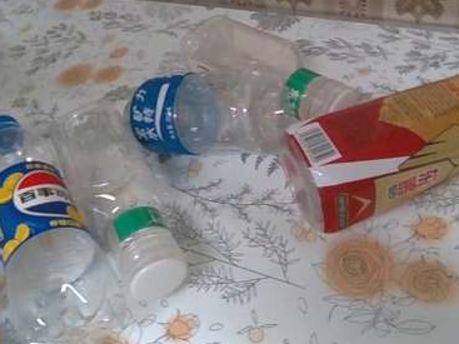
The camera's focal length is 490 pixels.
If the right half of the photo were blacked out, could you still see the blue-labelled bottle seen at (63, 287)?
yes
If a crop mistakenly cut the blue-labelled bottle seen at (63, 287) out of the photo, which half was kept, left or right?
right
